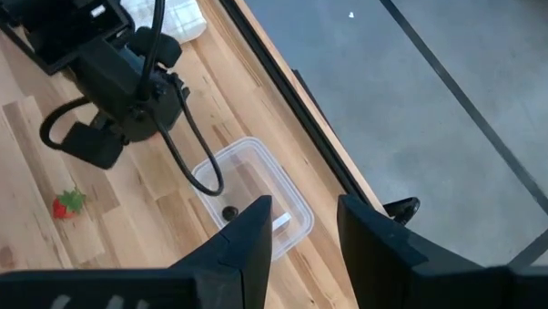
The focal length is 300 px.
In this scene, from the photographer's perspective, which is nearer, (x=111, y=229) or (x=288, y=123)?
(x=111, y=229)

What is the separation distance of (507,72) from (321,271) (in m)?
2.148

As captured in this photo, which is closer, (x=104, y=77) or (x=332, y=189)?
(x=104, y=77)

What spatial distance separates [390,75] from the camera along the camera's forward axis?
1741 mm

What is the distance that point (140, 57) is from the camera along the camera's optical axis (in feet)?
0.884

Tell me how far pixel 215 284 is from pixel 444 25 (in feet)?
7.862

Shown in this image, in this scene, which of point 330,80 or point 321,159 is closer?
point 321,159

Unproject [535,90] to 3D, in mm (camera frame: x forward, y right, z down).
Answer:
(1858, 1690, -412)

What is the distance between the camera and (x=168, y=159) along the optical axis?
487mm

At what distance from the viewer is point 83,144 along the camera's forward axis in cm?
30.9

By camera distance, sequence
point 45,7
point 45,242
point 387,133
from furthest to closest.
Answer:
1. point 387,133
2. point 45,242
3. point 45,7

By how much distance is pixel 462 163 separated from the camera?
159.3 cm

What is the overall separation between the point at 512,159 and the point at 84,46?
2.076 meters

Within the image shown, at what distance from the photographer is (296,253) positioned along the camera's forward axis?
0.465 meters

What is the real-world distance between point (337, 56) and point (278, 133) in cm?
137.3

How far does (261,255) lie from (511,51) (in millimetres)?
2567

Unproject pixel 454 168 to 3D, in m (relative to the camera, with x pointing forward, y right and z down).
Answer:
(1.577, 0.983, 0.074)

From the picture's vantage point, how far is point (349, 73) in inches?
67.03

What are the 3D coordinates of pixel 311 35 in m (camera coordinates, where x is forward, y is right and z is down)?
(1.764, 0.227, -0.713)

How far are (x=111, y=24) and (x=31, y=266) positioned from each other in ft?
1.190

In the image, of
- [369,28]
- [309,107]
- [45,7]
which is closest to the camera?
[45,7]

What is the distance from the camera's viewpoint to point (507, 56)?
192.7cm

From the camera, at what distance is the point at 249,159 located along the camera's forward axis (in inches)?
19.94
